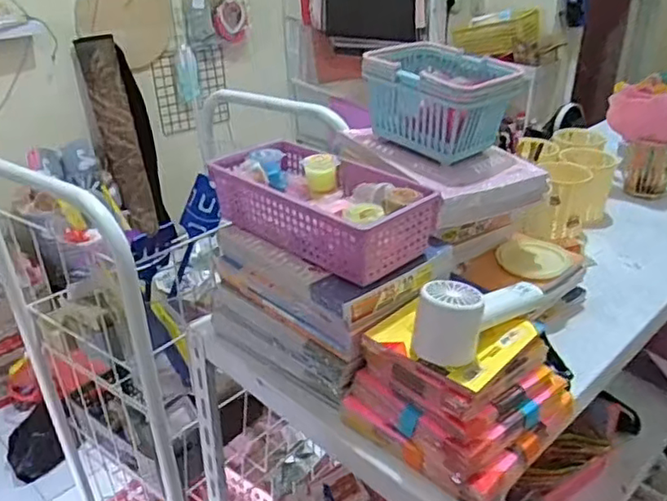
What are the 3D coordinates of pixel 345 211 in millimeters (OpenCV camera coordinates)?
(11, -36, 570)

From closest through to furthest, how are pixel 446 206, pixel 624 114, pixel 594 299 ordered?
pixel 446 206 → pixel 594 299 → pixel 624 114

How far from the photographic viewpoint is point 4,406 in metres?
2.08

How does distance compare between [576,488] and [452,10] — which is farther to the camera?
[452,10]

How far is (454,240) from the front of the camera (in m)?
0.72

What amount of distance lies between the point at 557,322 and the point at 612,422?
504mm

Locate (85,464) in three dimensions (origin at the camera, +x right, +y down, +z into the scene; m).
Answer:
(-0.482, 0.415, 1.194)

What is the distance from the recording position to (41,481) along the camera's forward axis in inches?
73.99

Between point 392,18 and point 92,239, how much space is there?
162.0 cm

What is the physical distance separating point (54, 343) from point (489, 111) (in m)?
0.81

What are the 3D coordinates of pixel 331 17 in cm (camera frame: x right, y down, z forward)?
(-0.8, -88.9, 234.9)

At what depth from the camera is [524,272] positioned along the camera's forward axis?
2.392 ft

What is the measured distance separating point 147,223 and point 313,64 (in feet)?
3.28

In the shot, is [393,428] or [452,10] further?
[452,10]

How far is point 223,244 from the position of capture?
691 millimetres

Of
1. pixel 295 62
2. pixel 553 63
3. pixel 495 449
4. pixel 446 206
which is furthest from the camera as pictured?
pixel 295 62

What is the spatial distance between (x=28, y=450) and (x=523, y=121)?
1912 mm

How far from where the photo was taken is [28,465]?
1882 mm

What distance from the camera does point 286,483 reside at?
1189mm

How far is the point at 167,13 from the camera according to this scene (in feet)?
8.23

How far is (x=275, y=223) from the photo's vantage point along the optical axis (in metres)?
0.63

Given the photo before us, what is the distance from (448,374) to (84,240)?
537 mm
